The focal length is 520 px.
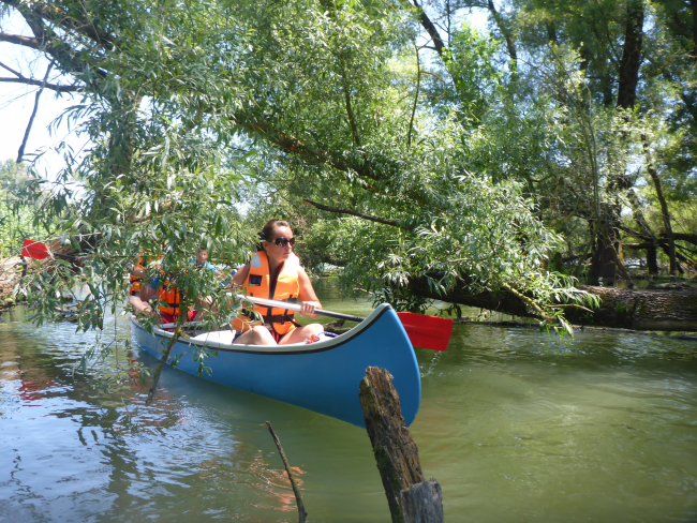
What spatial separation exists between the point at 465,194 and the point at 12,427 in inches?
191

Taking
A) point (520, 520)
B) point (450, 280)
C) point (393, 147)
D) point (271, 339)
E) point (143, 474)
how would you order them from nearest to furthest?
point (520, 520) → point (143, 474) → point (271, 339) → point (450, 280) → point (393, 147)

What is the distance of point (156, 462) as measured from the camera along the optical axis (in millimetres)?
3365

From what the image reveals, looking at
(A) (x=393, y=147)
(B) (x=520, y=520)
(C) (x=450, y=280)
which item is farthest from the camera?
(A) (x=393, y=147)

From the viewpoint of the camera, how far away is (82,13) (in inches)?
160

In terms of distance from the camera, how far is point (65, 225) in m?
3.33

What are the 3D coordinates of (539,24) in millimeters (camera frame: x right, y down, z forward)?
(4909, -6092, 13336)

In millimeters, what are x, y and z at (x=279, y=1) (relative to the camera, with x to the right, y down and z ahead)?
(-869, -3266, 6531)

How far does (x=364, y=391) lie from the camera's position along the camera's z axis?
2.36 metres

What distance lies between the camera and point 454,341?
310 inches

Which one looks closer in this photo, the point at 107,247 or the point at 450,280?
the point at 107,247

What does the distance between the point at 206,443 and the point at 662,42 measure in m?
13.5

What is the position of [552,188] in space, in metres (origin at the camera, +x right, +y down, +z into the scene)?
(3.57, -1.28, 9.09)

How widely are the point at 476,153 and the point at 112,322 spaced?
787 centimetres

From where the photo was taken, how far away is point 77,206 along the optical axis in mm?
3641

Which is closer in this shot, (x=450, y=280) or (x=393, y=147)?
(x=450, y=280)

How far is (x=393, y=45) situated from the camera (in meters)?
8.20

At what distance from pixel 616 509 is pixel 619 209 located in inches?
345

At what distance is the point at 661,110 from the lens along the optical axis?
1262 cm

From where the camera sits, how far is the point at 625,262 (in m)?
23.2

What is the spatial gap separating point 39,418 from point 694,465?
477cm

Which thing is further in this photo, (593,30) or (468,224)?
(593,30)

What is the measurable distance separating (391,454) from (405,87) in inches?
310
